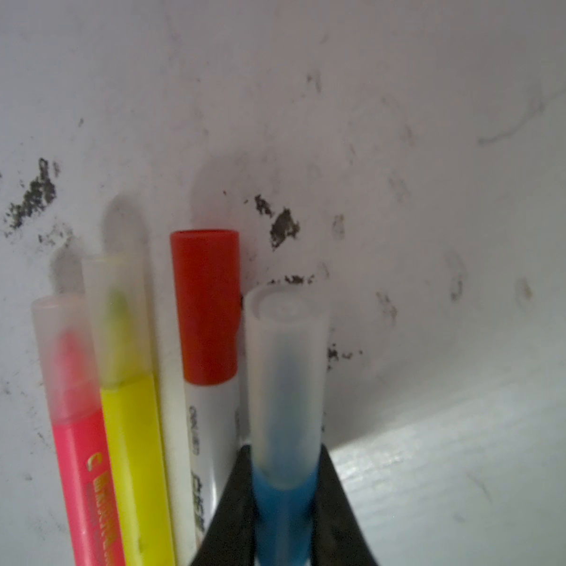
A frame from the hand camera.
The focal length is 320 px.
In gripper coordinates, the offset from the fingertips to the red cap at (204, 250) is 20 mm to the left, 59 mm up and 11 mm forward.
To aim directly at the neon pink pen at (91, 535), the end effector must shift, in its own camera frame, down.
Before approaching the translucent whitish pen cap at (59, 380), the arm must first move 69 mm to the left and 19 mm up.
With respect to the fingers, the neon pink pen at (91, 535) is located on the left.
